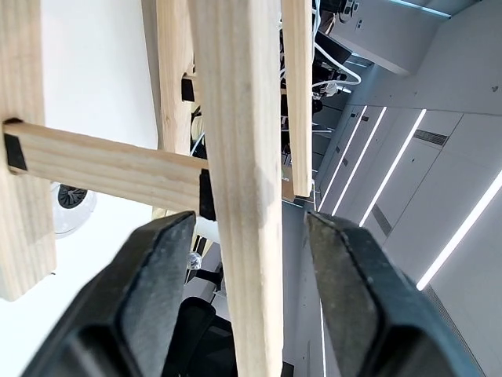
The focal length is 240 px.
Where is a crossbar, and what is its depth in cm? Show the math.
Pixel: (110, 165)
Endpoints: (95, 191), (106, 140)
Apparent size = √((106 - 95)² + (191 - 140)²) = 52 px
True size ≈ 2.7 cm
Distance = focal length × true size / apparent size = 240 × 2.7 / 52 = 12.5 cm
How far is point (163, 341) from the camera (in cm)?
7.5
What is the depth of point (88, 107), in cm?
19.4
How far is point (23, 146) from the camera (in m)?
0.118
